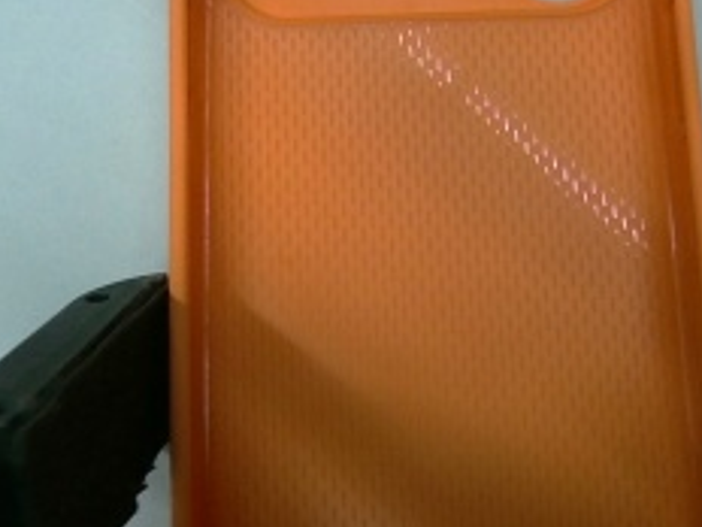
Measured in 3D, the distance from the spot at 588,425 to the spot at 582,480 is 0.3 in.
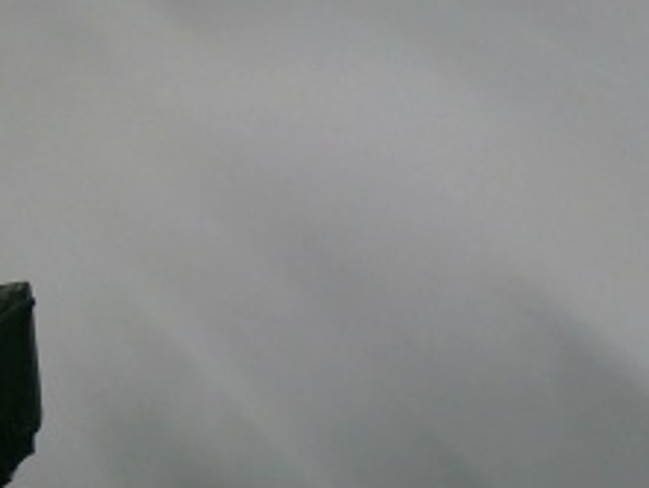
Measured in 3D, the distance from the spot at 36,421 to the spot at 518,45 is 7.0 in.
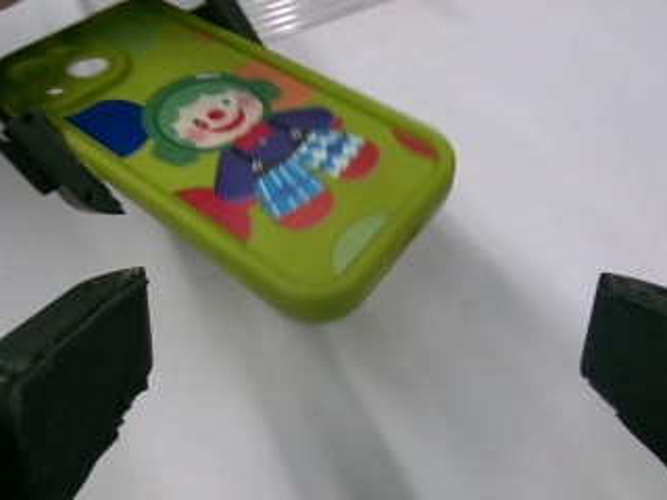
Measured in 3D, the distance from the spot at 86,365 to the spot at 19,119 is 4.1 in.
